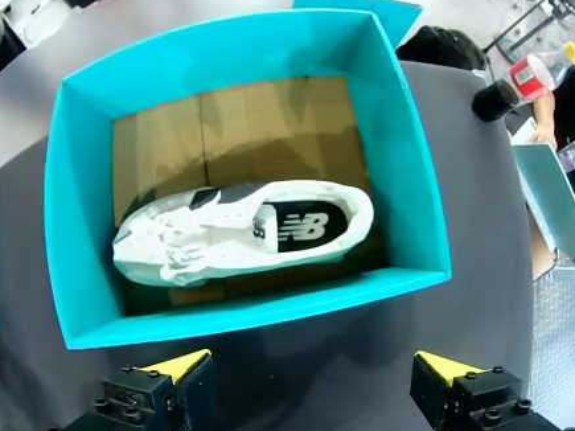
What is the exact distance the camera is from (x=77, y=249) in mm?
241

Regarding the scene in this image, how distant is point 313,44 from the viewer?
0.984 feet

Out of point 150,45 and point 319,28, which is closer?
point 150,45

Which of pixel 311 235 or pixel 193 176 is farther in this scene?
pixel 193 176

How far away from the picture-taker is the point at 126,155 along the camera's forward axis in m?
0.348

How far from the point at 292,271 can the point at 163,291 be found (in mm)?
171

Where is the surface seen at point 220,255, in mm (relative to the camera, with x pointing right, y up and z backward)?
(-60, -34, -240)

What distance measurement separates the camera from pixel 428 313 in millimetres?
341

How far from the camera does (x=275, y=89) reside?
370 millimetres

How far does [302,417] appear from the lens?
31.3 cm

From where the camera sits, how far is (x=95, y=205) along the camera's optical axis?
0.293 m

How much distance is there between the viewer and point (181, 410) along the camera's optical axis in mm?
70

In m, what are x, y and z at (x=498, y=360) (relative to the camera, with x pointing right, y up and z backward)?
(0.371, -0.243, -0.334)

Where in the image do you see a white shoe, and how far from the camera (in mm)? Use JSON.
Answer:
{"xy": [247, 230], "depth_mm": 245}

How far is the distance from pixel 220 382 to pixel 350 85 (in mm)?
452

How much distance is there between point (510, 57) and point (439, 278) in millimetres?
2404

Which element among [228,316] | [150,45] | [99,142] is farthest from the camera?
[99,142]

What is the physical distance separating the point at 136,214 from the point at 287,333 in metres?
0.235
